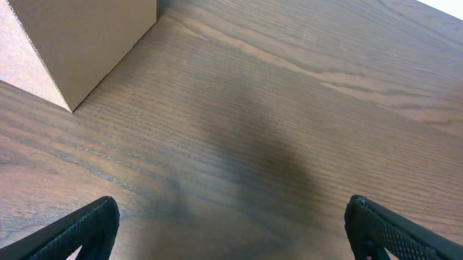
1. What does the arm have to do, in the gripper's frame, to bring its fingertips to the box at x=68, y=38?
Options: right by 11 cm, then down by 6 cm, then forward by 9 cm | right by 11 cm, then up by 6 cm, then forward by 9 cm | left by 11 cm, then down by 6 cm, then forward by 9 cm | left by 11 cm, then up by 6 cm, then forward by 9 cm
left by 11 cm, then up by 6 cm, then forward by 9 cm
